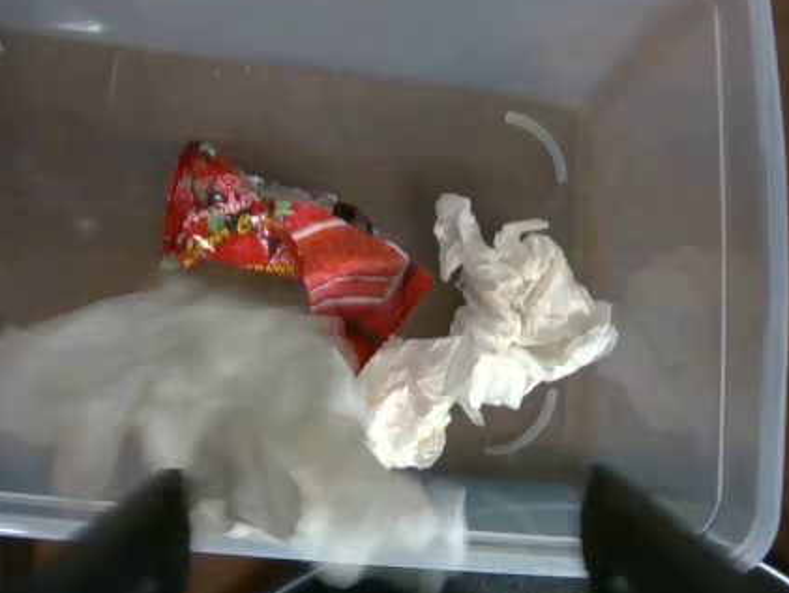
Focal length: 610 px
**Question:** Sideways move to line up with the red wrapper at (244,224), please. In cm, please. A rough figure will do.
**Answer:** Maybe 5 cm to the left.

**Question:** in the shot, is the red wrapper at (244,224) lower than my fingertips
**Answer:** No.

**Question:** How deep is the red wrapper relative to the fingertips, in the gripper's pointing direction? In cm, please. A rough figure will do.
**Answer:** Estimated 11 cm.

